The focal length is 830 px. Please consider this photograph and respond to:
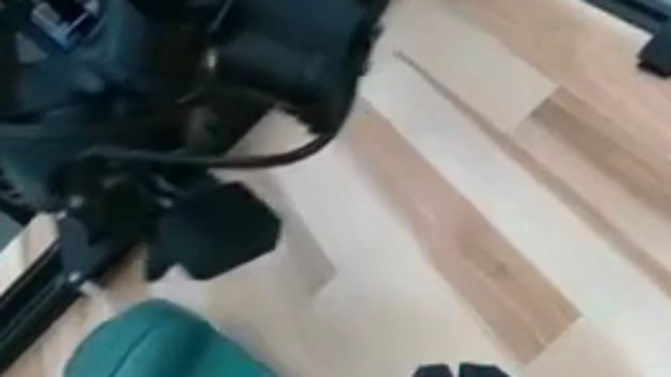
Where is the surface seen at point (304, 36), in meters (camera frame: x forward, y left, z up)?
(0.395, 0.014, 0.070)

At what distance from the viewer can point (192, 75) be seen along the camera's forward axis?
0.42 meters

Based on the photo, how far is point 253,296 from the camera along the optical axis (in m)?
0.56

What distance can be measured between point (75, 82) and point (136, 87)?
0.05m

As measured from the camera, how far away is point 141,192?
0.46m

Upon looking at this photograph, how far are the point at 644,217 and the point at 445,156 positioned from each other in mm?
153

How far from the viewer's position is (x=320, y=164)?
0.61 m

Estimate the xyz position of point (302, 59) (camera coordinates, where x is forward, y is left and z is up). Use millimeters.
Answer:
(396, 15, 60)

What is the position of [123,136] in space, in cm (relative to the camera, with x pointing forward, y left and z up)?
(43.8, 10.9, 2.6)

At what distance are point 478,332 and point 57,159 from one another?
0.759 feet

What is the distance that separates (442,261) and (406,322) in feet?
0.14

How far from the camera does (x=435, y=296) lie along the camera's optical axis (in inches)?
18.10

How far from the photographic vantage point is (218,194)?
458mm

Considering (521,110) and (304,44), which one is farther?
(521,110)

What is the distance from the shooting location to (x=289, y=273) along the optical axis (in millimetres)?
554

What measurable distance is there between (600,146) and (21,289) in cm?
54.2

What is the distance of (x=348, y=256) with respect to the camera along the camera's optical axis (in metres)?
0.53

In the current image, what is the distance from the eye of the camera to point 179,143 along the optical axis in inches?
17.85

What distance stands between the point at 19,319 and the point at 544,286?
50.3 cm
